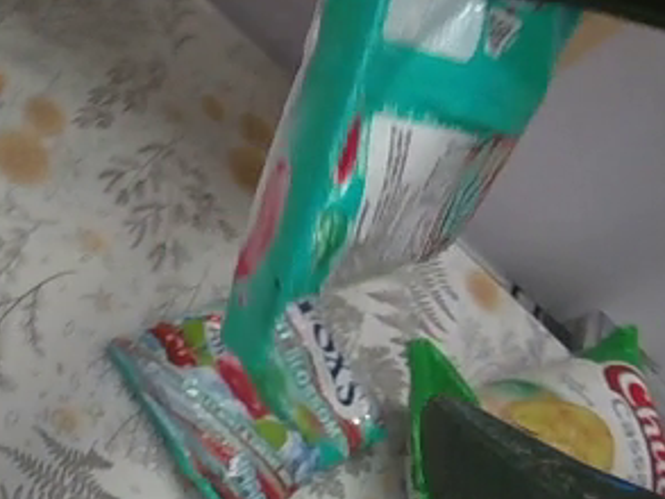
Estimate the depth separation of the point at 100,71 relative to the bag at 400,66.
36.3 cm
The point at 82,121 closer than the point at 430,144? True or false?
False
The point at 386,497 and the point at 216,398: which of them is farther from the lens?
The point at 386,497
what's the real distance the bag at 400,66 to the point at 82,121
37.8 cm
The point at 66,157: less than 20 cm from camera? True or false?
False
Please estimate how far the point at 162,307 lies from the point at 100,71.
17.4 cm
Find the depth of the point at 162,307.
53.5 cm
